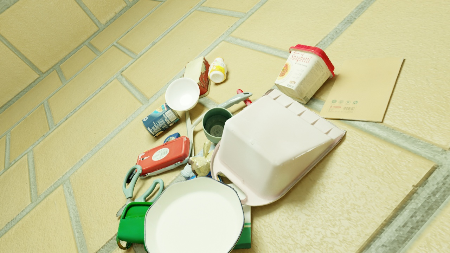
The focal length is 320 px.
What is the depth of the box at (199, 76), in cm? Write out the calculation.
Opposite edges: (199, 57), (199, 98)
Physical span ~ 14.8 cm
Span in pixels = 98 - 57 = 41 px
Depth = focal length * physical span / span in pixels = 320 * 14.8 / 41 = 115.5 cm
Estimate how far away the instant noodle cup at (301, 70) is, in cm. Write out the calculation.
Opposite edges: (281, 91), (323, 50)
Physical span ~ 15.6 cm
Span in pixels = sqrt((323 - 281)**2 + (91 - 50)**2) = 59 px
Depth = focal length * physical span / span in pixels = 320 * 15.6 / 59 = 84.6 cm
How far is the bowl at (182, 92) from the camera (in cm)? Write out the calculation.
Opposite edges: (165, 94), (199, 94)
Physical span ~ 11.6 cm
Span in pixels = 199 - 165 = 34 px
Depth = focal length * physical span / span in pixels = 320 * 11.6 / 34 = 109.2 cm
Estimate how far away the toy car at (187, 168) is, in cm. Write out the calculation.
Opposite edges: (213, 143), (184, 178)
Physical span ~ 12.4 cm
Span in pixels = sqrt((213 - 184)**2 + (178 - 143)**2) = 45 px
Depth = focal length * physical span / span in pixels = 320 * 12.4 / 45 = 88.2 cm
